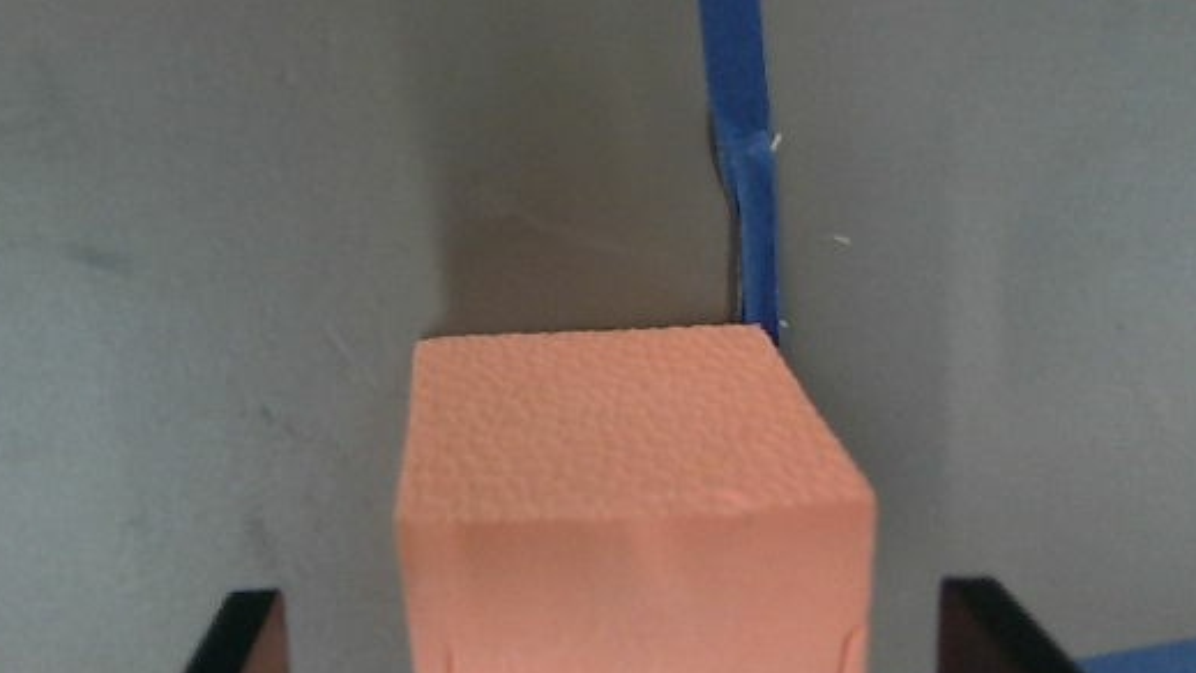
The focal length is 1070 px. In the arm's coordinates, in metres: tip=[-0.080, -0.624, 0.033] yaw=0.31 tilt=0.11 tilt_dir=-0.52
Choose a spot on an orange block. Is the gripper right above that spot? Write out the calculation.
Orange block: pixel (637, 519)
Where the gripper would land: (605, 607)
Offset right in the picture ≈ 0.000 m
Offset up in the picture ≈ 0.028 m
Picture right, in the arm's axes = (cos(yaw), sin(yaw)) = (cos(0.31), sin(0.31)) = (0.952, 0.305)
Picture up, in the arm's axes = (-sin(yaw), cos(yaw)) = (-0.305, 0.952)
Move = offset right × picture right + offset up × picture up = 0.000 × (0.952, 0.305) + 0.028 × (-0.305, 0.952) = (-0.009, 0.027) m
New position = tip + move = (-0.080, -0.624) + (-0.009, 0.027) = (-0.089, -0.597) m
Distance to move = √((-0.009)² + 0.027²) = 0.028 m
Lined up (within 0.02 m)? 0.028 ≥ 0.02, so no
